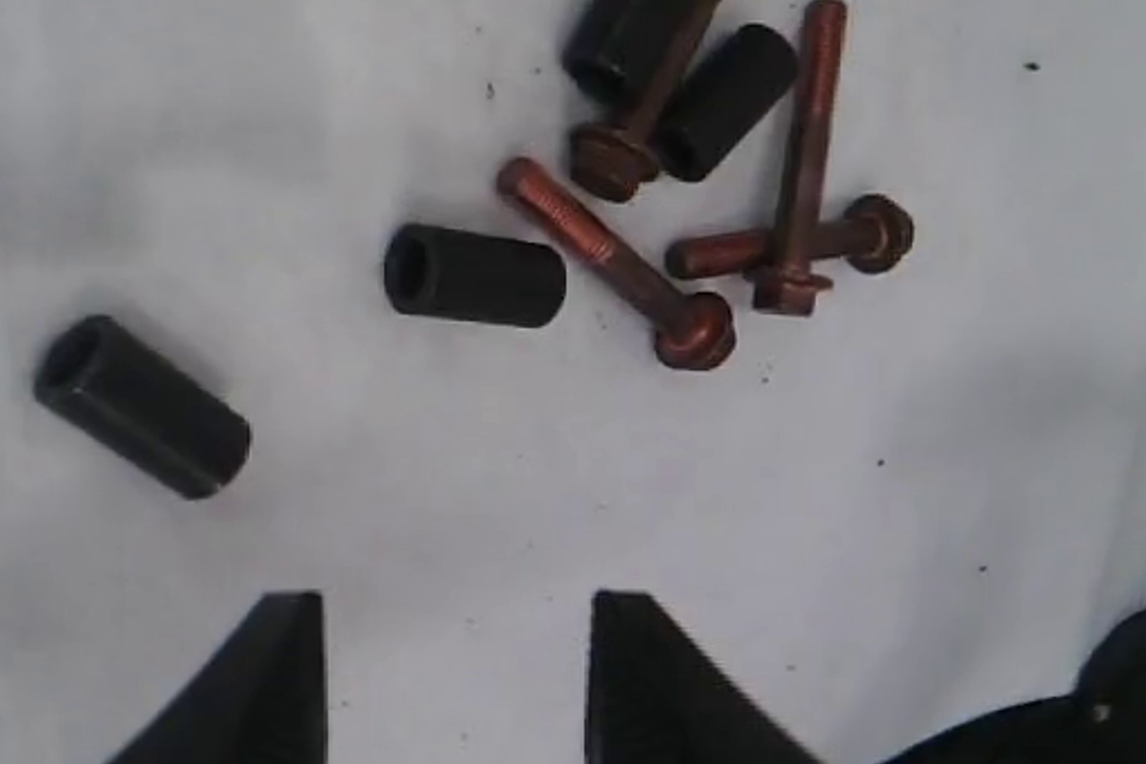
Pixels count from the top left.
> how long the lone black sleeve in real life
3.7 centimetres
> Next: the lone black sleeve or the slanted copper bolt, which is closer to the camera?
The lone black sleeve
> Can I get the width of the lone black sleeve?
1.7 centimetres
